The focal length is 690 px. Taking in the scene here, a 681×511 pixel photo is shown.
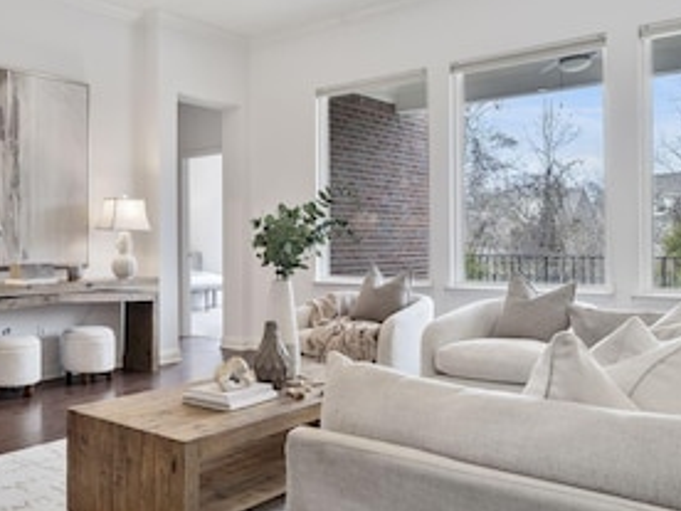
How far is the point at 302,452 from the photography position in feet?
5.04

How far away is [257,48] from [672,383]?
5927mm

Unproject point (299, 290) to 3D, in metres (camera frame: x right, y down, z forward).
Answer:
(-0.44, 0.33, 6.74)

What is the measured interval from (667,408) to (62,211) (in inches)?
182

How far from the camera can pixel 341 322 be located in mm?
4889

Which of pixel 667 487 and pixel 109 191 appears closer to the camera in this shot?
pixel 667 487

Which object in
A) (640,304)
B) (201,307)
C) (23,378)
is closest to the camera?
(23,378)

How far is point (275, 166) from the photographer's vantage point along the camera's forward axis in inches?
267

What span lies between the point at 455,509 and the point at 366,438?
244 mm

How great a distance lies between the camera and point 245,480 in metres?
2.83

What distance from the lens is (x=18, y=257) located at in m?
4.85

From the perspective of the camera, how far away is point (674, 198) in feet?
17.3

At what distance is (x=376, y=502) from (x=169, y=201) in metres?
4.95

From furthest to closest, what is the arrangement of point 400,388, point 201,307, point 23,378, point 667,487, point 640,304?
point 201,307 → point 640,304 → point 23,378 → point 400,388 → point 667,487

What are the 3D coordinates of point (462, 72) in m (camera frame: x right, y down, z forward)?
(0.91, -1.48, 5.98)

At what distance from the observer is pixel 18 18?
490cm

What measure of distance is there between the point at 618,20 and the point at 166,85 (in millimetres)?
3469

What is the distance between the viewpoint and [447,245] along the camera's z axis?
5970 mm

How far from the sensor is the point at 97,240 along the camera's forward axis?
5.58 m

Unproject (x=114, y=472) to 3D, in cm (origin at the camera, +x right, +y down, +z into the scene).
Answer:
(-84, 81, 246)

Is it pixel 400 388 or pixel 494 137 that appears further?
pixel 494 137

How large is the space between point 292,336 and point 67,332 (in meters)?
2.57
